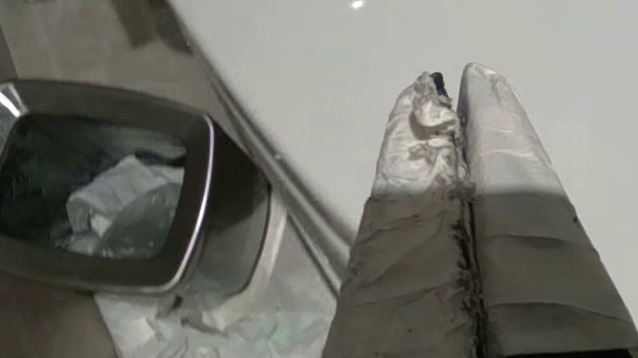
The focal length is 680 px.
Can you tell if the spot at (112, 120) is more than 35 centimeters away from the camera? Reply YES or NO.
YES.
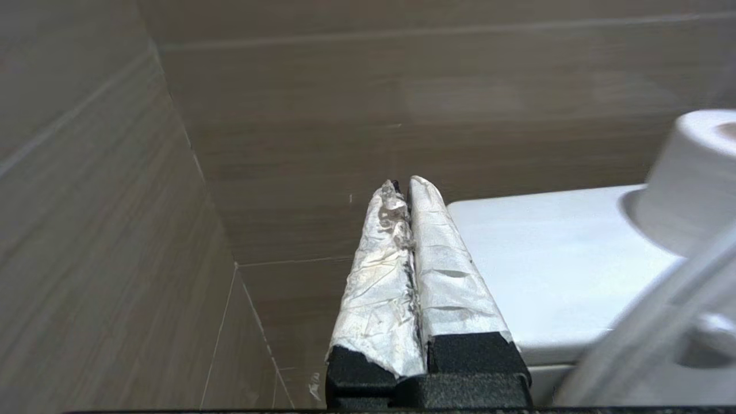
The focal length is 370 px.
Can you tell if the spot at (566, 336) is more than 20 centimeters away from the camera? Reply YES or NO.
YES.
